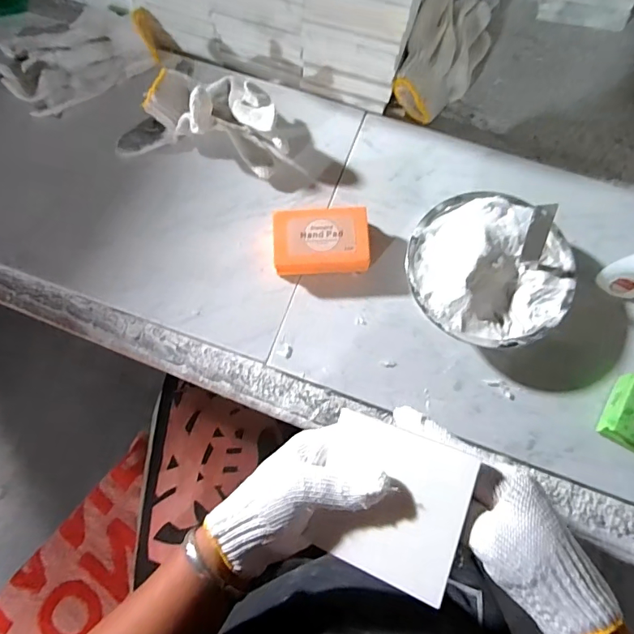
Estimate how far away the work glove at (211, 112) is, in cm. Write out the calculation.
Edges: (117, 142), (311, 176)
True size ≈ 20.7 cm
Size in pixels = √((311 − 117)² + (176 − 142)²) = 197 px
Focal length ≈ 450 px
Depth = focal length × true size / size in pixels = 450 × 20.7 / 197 = 47.3 cm
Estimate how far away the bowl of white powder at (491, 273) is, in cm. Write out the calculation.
Edges: (404, 267), (575, 267)
True size ≈ 16.4 cm
Size in pixels = 575 − 404 = 171 px
Depth = focal length × true size / size in pixels = 450 × 16.4 / 171 = 43.2 cm
